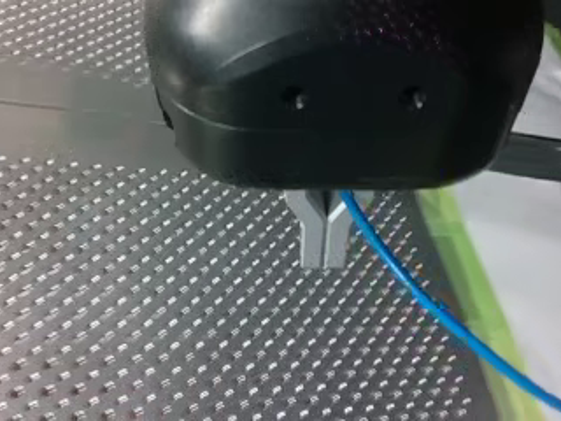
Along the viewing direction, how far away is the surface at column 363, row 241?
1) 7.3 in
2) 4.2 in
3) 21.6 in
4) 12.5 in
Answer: 3
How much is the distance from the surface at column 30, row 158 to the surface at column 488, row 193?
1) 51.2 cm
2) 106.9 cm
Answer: 1
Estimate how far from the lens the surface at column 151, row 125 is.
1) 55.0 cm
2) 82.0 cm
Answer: 1
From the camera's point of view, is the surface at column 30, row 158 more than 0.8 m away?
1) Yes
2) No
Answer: 2
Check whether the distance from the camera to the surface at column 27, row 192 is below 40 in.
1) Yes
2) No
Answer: 1
